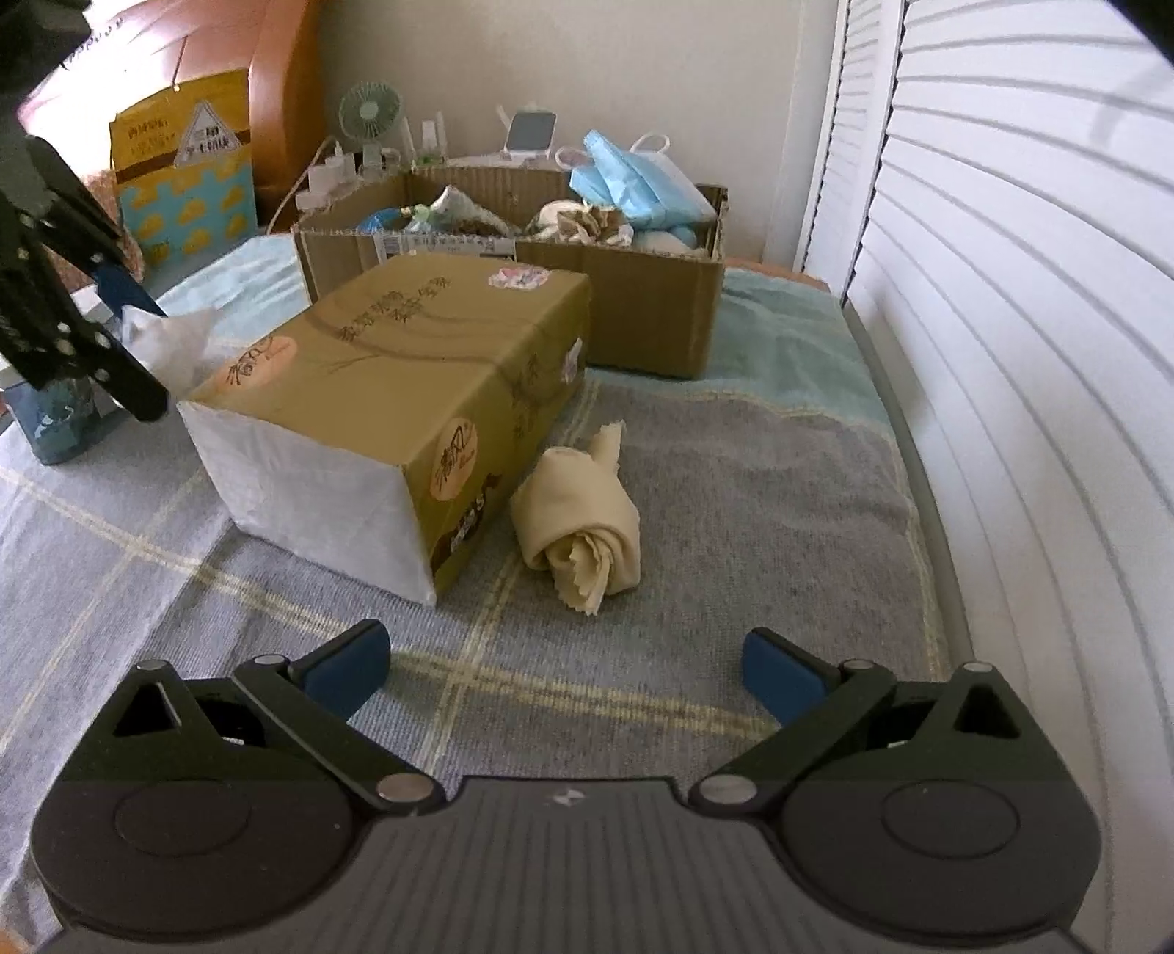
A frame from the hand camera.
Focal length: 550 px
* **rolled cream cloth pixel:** x=584, y=525
